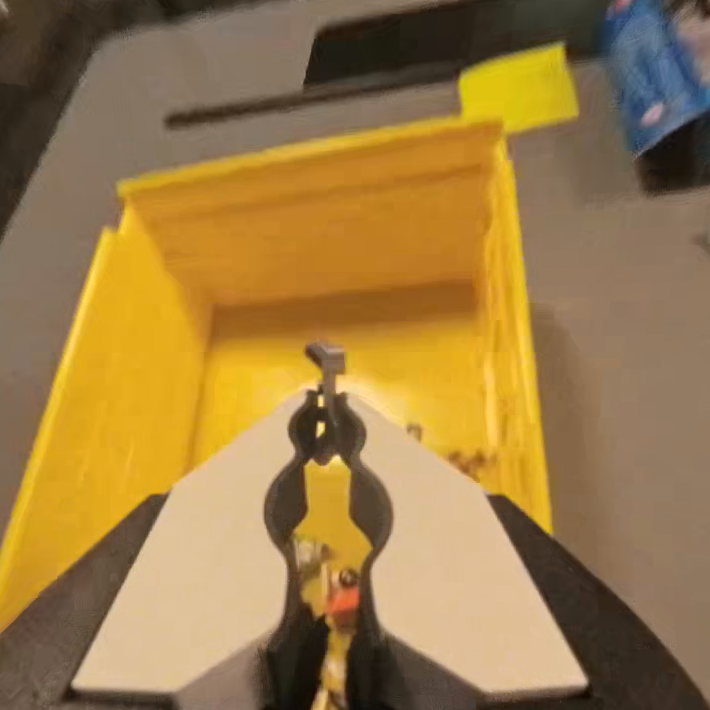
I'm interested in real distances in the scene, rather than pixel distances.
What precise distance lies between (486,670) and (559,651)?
0.035ft

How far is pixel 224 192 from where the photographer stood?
0.312 meters

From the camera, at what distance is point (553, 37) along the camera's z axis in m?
0.469

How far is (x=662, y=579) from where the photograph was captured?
9.14 inches

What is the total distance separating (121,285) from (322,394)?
0.652ft

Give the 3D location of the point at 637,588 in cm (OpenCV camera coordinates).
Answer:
(13.1, 11.0, 23.2)

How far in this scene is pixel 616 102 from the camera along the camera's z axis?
0.411 meters

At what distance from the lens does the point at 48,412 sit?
0.764 ft

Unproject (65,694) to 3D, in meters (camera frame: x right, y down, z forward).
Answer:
(-0.035, 0.041, 0.055)

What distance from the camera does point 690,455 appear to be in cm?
26.2

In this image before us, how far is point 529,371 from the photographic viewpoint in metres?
0.193

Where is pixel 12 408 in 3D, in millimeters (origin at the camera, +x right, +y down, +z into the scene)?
(-258, 43, 380)

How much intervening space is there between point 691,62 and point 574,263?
12.7 cm

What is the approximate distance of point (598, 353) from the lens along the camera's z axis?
30.5cm

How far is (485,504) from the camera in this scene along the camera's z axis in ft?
0.301
